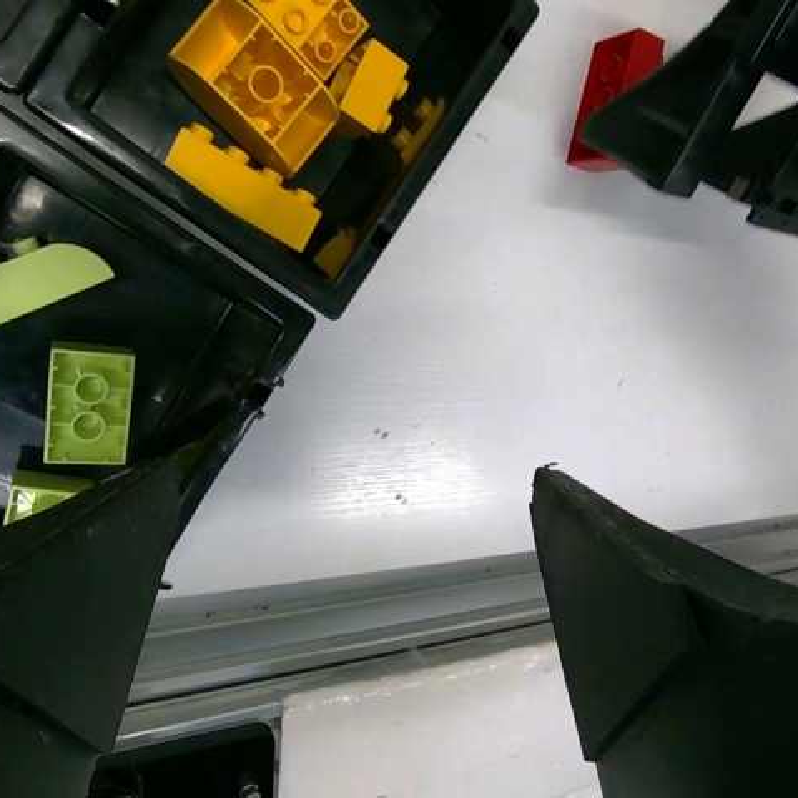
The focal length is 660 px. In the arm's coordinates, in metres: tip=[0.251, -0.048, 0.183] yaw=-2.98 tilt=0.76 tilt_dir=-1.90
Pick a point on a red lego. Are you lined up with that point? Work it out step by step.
Red lego: at (622, 59)
Spot straight below the gripper: (251, 394)
Offset right in the image ≈ 0.205 m
Offset up in the image ≈ 0.147 m
Image right, in the arm's axes = (cos(yaw), sin(yaw)) = (cos(-2.98), sin(-2.98)) = (-0.987, -0.161)
Image up, in the arm's axes = (-sin(yaw), cos(yaw)) = (0.161, -0.987)
Move = offset right × image right + offset up × image up = 0.205 × (-0.987, -0.161) + 0.147 × (0.161, -0.987) = (-0.179, -0.178) m
New position = tip + move = (0.251, -0.048) + (-0.179, -0.178) = (0.072, -0.226) m
Distance to move = √((-0.179)² + (-0.178)²) = 0.252 m
Lined up (within 0.02 m)? 0.252 ≥ 0.02, so no
